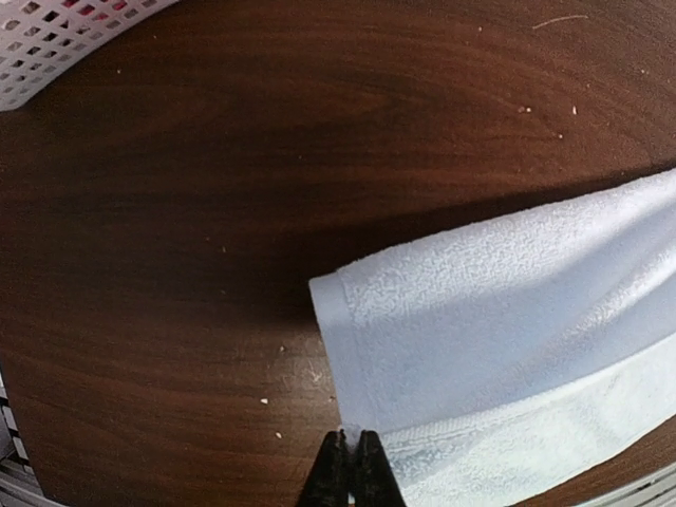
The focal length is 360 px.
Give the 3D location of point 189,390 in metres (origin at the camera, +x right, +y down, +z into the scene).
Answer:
(-0.083, 0.067, 0.168)

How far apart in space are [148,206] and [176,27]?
96 mm

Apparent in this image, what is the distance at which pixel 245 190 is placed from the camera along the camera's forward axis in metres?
0.158

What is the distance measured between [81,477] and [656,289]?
40.7 centimetres

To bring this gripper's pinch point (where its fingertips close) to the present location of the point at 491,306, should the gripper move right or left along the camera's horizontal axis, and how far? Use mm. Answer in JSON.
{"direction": "right", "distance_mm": 67}

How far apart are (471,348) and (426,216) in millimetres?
66

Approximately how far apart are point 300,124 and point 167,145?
2.61 inches

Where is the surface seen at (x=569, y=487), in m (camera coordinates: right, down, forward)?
(0.171, 0.171, 0.199)

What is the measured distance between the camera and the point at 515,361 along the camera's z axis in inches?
6.39

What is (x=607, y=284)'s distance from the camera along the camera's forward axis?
16.7 cm

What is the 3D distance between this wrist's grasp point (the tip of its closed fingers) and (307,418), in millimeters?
88

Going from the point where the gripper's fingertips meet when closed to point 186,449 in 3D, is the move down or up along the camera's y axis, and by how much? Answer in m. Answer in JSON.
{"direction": "down", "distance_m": 0.054}

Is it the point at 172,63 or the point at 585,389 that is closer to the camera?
the point at 172,63

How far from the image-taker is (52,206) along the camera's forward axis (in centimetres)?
14.9

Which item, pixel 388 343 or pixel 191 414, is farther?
pixel 191 414

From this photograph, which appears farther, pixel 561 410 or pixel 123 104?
pixel 561 410

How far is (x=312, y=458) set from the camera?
0.177 metres

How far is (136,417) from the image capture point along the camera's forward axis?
0.550 feet

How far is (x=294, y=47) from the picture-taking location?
15.0 centimetres

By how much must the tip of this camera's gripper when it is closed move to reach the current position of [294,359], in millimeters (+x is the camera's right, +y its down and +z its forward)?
(-27, -6, 76)

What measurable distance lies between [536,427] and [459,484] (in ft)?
0.190

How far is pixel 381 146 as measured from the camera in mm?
160

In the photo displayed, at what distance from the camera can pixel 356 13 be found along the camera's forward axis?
150 mm

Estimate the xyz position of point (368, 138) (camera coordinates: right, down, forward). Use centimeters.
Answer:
(1.0, -5.8, 15.9)

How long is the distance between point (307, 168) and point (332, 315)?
6.8 centimetres
